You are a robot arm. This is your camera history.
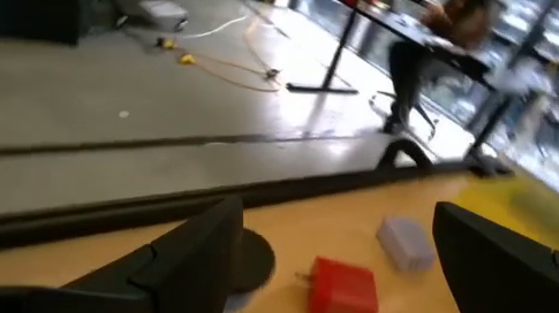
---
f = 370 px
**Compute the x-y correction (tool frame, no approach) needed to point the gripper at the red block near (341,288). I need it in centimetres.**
Right 2.3 cm, then down 16.2 cm

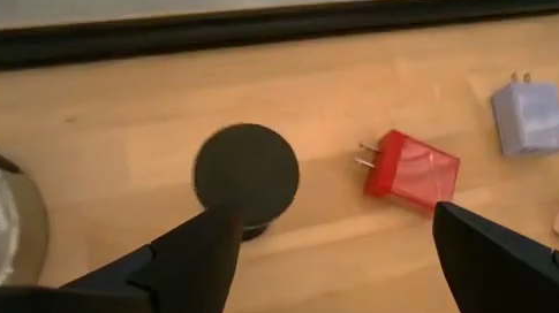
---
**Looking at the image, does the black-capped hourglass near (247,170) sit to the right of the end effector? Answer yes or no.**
No

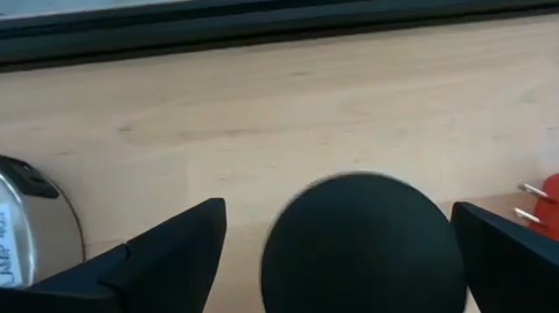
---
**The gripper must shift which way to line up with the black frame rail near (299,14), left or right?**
Left

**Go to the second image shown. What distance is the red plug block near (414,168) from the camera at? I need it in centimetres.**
25.6 cm

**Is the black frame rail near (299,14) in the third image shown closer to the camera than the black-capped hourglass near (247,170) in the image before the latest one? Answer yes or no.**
No

